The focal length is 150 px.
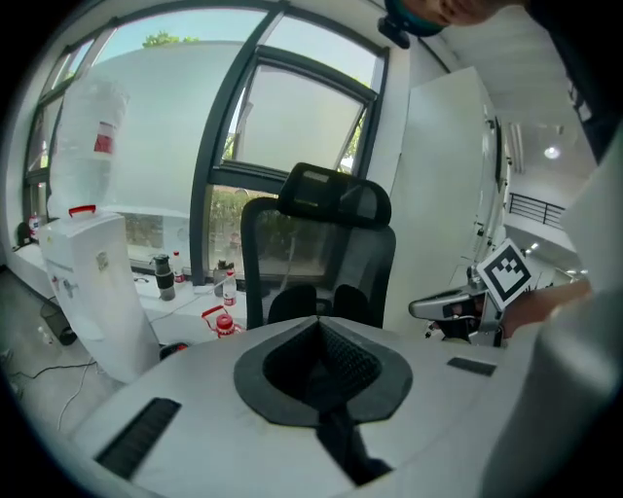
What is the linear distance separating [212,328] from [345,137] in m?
1.42

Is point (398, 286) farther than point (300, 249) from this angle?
Yes

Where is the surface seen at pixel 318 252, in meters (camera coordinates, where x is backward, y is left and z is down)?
(-0.425, -0.016, 0.016)

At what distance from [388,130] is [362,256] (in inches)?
33.39

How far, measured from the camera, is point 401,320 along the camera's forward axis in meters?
0.56

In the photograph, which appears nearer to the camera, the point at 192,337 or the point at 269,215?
the point at 269,215

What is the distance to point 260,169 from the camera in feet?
2.35

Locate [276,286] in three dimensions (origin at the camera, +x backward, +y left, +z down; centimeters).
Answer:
(-37.3, 9.5, 10.4)

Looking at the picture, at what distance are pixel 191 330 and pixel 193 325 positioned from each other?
35 millimetres

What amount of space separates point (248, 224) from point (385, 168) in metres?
0.80

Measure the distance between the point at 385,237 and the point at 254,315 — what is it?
0.49 m

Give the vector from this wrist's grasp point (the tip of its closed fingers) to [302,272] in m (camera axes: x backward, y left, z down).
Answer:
(-0.291, 0.038, 0.018)

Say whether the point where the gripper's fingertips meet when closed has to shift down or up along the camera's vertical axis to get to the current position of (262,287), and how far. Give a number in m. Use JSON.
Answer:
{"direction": "down", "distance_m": 0.051}

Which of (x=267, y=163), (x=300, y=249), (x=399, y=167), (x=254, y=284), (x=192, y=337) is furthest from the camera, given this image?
(x=267, y=163)

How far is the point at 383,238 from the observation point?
0.50 m

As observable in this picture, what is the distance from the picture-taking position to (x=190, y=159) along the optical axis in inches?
23.38

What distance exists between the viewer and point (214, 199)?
73.5 centimetres

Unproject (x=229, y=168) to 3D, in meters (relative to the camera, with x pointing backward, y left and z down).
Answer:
(-0.648, 0.435, -0.407)

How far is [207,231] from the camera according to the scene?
2.474ft

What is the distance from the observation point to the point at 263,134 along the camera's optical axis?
0.81 m

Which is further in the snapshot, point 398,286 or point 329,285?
point 398,286

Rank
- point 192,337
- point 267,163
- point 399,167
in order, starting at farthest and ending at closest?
1. point 267,163
2. point 399,167
3. point 192,337

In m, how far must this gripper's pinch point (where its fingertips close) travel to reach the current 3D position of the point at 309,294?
0.29

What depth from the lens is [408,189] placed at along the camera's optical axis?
0.60m

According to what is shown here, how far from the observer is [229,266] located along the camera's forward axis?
731 mm

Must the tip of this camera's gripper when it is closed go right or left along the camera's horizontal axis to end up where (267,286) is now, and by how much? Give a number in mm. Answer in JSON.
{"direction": "left", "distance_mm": 128}

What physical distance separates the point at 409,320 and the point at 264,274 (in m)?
0.61
